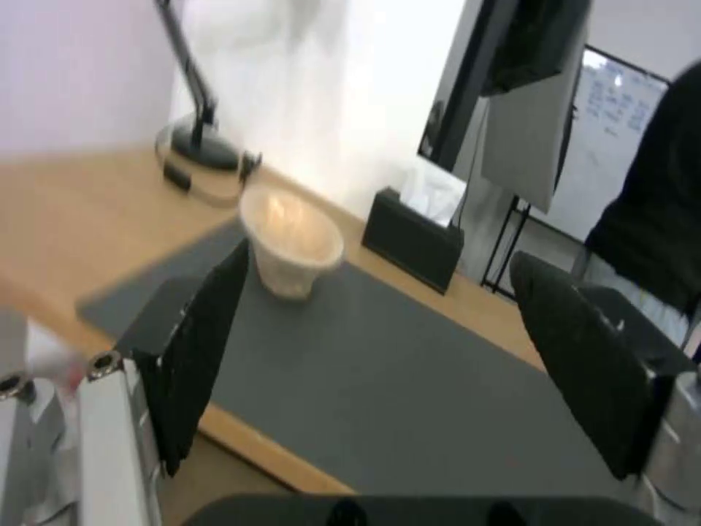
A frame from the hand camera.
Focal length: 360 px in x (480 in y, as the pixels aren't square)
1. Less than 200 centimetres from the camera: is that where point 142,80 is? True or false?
true
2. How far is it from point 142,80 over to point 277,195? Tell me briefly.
64.4 centimetres or so.
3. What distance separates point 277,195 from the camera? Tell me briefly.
58.5 centimetres or so.
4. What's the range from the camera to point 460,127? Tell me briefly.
Point 460,127 sits about 96.7 centimetres away.
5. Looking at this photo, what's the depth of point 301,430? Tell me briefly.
Somewhere near 34.2 centimetres.
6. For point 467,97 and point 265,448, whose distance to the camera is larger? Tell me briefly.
Point 467,97, by depth.
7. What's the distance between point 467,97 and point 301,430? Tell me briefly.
Straight line: 83.8 centimetres.
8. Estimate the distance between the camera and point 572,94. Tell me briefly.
I'd say 158.7 centimetres.
